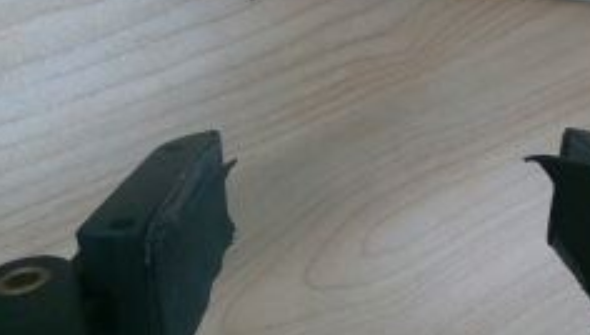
What is the direct line distance between the surface at 316,111 and the surface at 566,21 in cm? 10.5 centimetres
The surface at 326,193 is less than 30 centimetres from camera, true? Reply YES or NO. YES
What distance is the surface at 566,21 from the camera at in cm? 20.0 centimetres
What's the depth to the surface at 406,133 in cm? 18.8 centimetres
Measure the straight-line distance from the surface at 373,51 to the surface at 521,318. Give it in cm. 10.8 centimetres
